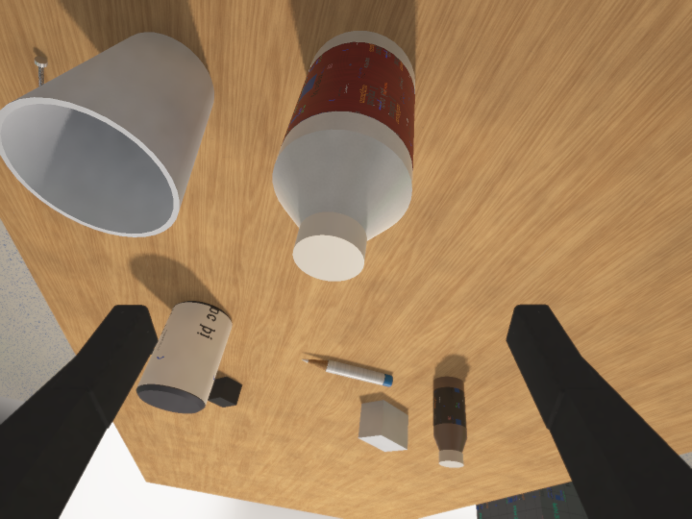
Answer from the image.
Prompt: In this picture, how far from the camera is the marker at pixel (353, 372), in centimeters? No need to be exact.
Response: 56 cm

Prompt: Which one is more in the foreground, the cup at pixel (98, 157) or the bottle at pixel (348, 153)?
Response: The bottle

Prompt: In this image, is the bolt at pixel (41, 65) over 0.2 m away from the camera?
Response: Yes

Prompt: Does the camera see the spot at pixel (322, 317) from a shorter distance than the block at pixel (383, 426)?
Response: Yes

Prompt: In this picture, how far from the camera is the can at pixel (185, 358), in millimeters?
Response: 442 mm

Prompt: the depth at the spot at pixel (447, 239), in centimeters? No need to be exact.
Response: 36 cm

